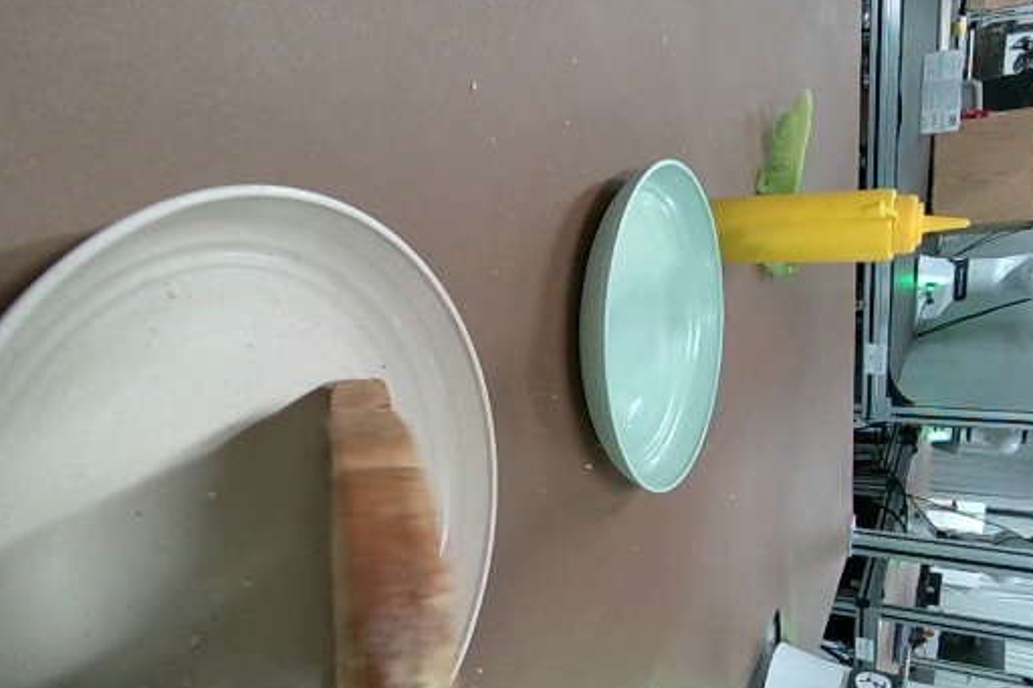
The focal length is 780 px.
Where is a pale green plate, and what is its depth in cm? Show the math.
Position in the image: (652, 287)
Edges: (652, 166), (652, 491)
Size in pixels = 491 - 166 = 325 px
Actual size: about 19.2 cm
Distance from the camera = focal length * actual size / size in pixels = 780 * 19.2 / 325 = 46.1 cm
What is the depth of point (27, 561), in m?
0.17
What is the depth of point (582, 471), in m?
0.45
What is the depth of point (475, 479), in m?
0.32
